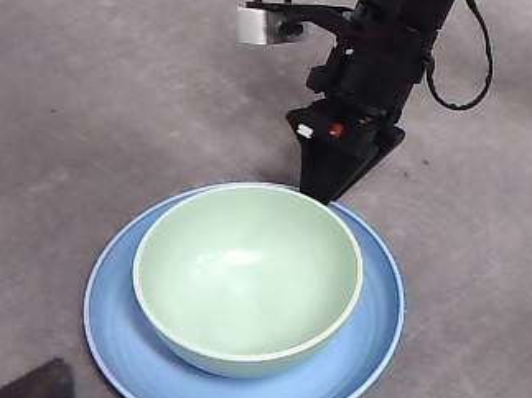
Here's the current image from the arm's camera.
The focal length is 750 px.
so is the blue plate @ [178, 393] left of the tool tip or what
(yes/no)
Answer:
Yes.
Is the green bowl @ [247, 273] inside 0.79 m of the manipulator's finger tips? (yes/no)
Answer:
Yes.
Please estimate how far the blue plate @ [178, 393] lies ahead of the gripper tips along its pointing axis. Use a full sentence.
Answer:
Moving straight along its axis, the tool tip reaches the level of the blue plate @ [178, 393] after 27.3 cm.
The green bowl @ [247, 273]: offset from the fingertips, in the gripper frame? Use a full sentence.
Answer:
Measured from the fingertips in the tool frame, the green bowl @ [247, 273] lies 7.4 cm to the left, 15.9 cm down and 35.8 cm forward.
